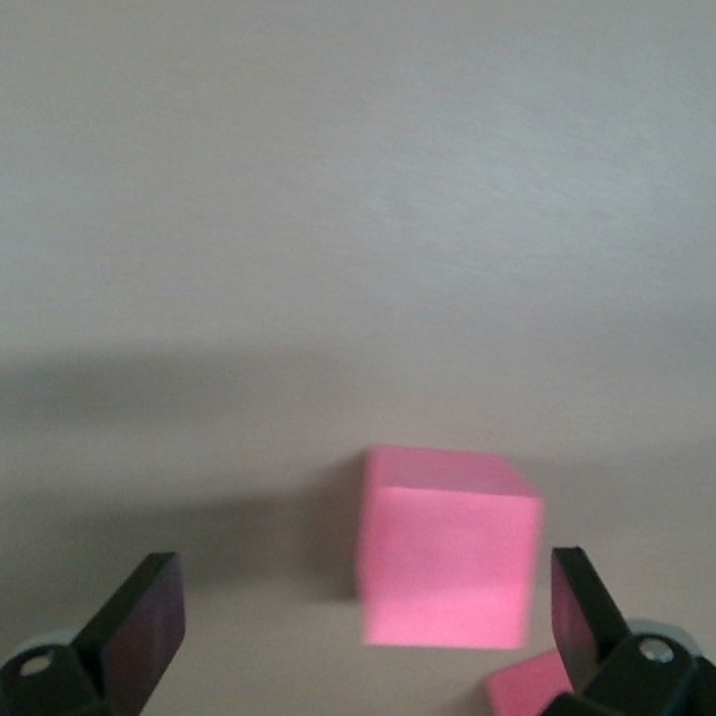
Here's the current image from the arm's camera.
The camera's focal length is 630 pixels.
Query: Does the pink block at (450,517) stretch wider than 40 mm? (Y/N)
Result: Y
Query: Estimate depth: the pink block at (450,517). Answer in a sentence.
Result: In camera coordinates, the pink block at (450,517) has a depth of 8.8 in.
